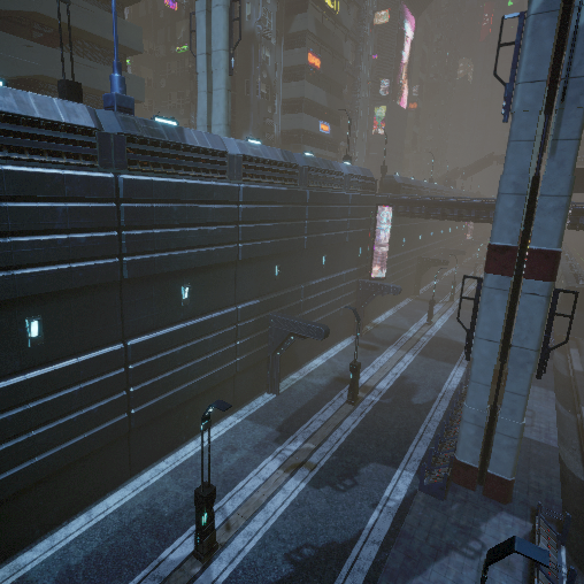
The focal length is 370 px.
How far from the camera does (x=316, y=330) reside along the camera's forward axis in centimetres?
1929

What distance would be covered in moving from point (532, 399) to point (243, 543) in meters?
19.3

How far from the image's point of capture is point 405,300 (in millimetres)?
43534

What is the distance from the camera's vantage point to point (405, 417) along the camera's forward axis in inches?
800

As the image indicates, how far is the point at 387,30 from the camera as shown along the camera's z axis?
5504 cm

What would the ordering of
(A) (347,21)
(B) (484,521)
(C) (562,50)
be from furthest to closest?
(A) (347,21) > (B) (484,521) > (C) (562,50)

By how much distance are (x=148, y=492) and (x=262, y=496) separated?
4420mm

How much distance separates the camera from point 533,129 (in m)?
11.8

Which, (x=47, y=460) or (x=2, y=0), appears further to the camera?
(x=2, y=0)

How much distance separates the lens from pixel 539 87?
1146 centimetres

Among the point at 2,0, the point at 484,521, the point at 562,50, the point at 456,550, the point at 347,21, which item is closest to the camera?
the point at 562,50

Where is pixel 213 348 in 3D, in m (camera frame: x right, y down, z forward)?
(-3.72, 2.65, 17.70)

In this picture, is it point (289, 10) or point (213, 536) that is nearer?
point (213, 536)

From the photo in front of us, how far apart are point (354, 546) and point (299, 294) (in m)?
13.6

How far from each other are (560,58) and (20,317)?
1860 centimetres

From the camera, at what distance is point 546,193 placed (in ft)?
39.1

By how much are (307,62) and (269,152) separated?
21.7 m

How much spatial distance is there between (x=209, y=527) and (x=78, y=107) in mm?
14053

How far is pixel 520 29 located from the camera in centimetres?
1166

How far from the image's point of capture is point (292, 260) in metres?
22.3

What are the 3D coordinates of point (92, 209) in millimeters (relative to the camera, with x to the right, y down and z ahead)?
(-6358, -2659, 11809)

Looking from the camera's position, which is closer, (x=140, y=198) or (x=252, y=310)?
(x=140, y=198)

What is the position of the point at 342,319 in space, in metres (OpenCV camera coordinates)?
(4.10, 2.12, 29.97)
